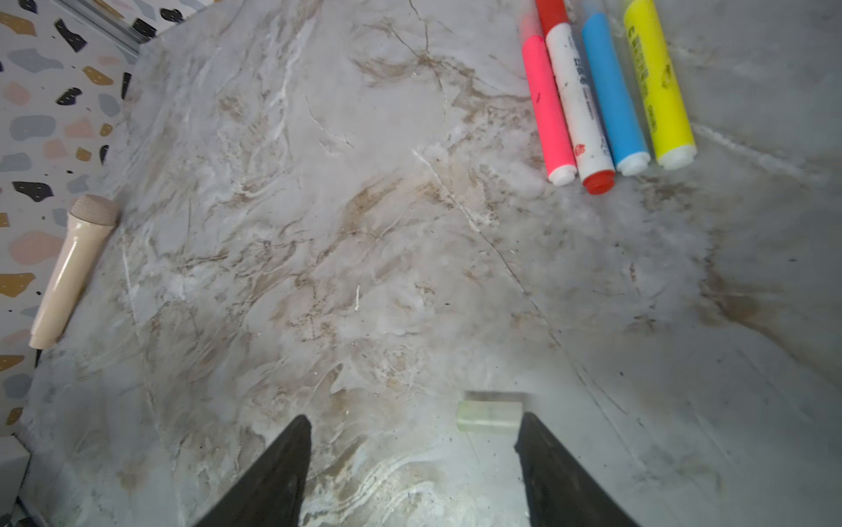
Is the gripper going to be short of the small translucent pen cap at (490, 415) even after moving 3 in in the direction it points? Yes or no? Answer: no
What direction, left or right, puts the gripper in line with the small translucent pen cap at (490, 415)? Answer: right
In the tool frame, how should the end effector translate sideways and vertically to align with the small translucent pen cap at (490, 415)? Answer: right by 1.6 in; down by 2.2 in
